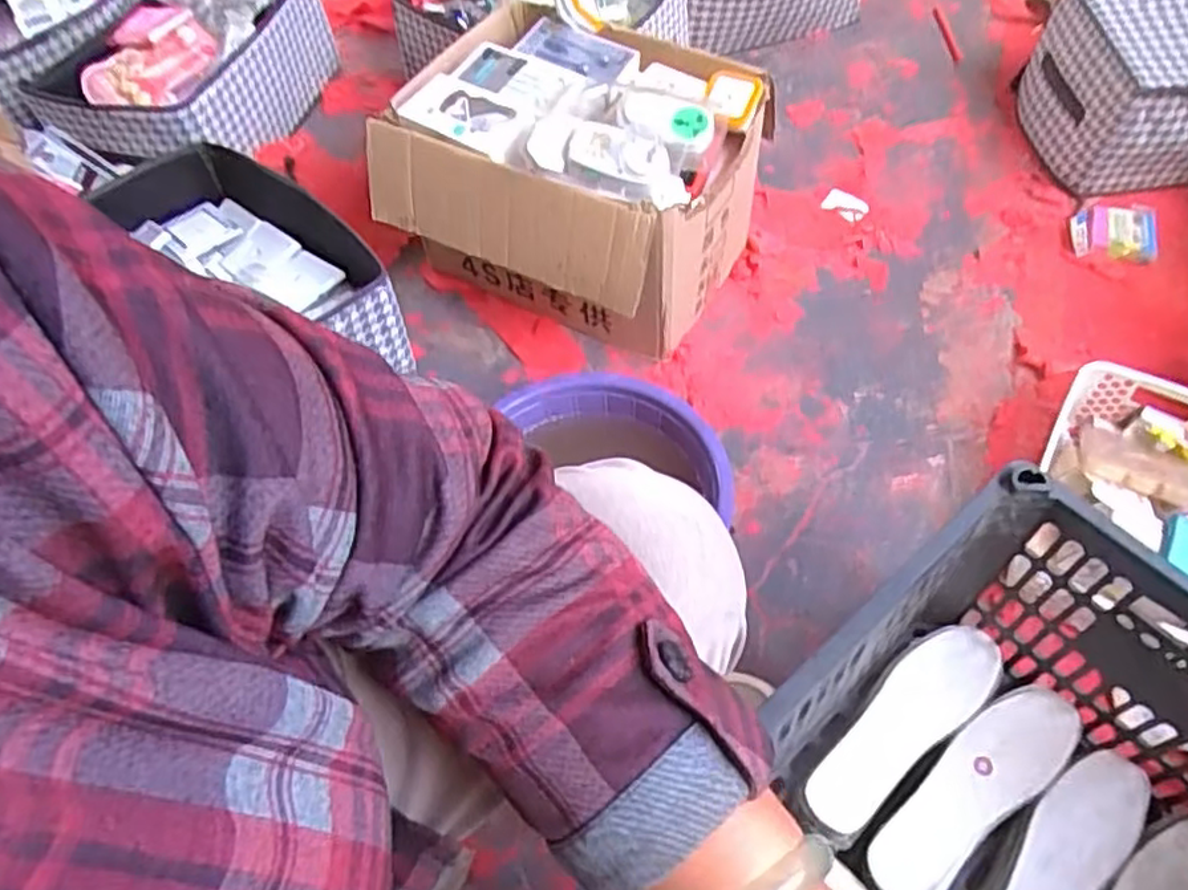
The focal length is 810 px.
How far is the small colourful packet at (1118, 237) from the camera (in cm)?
114.3
